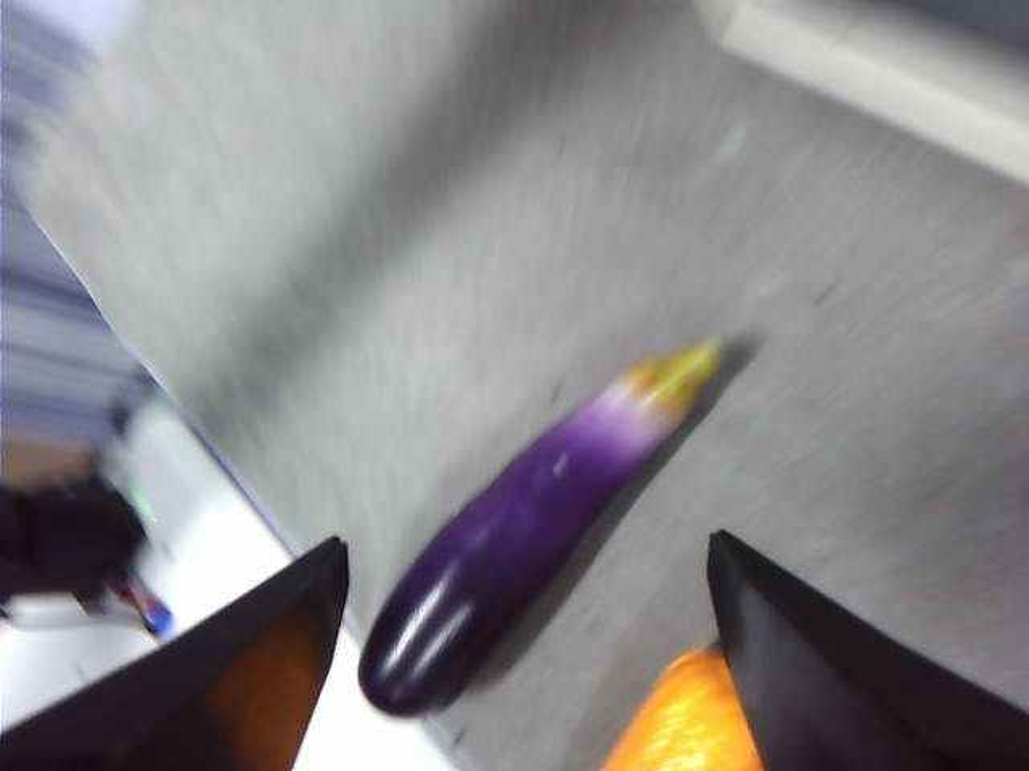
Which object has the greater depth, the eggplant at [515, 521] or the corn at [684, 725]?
the eggplant
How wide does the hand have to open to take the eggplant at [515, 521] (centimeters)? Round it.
4 centimetres
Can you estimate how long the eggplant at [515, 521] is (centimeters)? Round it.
19 centimetres
